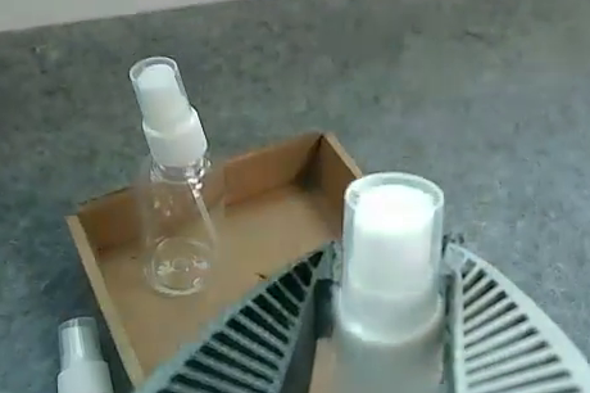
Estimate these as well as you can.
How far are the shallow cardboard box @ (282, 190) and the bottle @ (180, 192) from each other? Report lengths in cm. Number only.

12.2

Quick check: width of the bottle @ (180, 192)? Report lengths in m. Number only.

0.031

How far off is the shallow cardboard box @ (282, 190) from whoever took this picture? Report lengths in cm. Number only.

37.1

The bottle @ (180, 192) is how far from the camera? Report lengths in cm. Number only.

25.3

